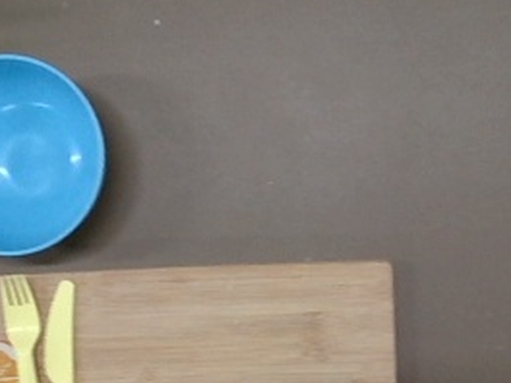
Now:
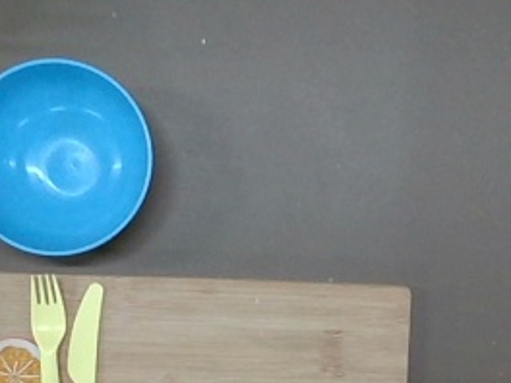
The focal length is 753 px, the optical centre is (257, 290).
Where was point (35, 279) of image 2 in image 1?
[5, 281]
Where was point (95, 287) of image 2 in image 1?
[66, 284]
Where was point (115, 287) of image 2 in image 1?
[85, 282]
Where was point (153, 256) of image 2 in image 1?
[123, 248]
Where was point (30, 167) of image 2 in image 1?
out of view
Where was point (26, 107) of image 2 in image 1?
out of view
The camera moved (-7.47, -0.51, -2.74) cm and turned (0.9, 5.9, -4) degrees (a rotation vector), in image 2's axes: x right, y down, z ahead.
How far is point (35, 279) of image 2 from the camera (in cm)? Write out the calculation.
Match in image 1: (5, 281)
Lens distortion: small
Without the rotation = (5, 281) rotated by (-0.9, -5.9, 4) degrees = (-84, 272)
Shift in x = -84 - 35 = -119 px
Pixels from centre = -84 - 257 = -341 px
Depth = (focal length * move right - pixels from centre * move ahead) / shift = (753 * (-7.47) - (-341) * (-2.74)) / (-119) = (-5624.91 - 934.34) / (-119) = -6559.25 / (-119) = 55.1 cm
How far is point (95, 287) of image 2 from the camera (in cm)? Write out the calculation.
Match in image 1: (66, 284)
Lens distortion: small
Without the rotation = (66, 284) rotated by (-0.9, -5.9, 4) degrees = (-18, 279)
Shift in x = -18 - 95 = -113 px
Pixels from centre = -18 - 257 = -275 px
Depth = (focal length * move right - pixels from centre * move ahead) / shift = (753 * (-7.47) - (-275) * (-2.74)) / (-113) = (-5624.91 - 753.5) / (-113) = -6378.41 / (-113) = 56.4 cm
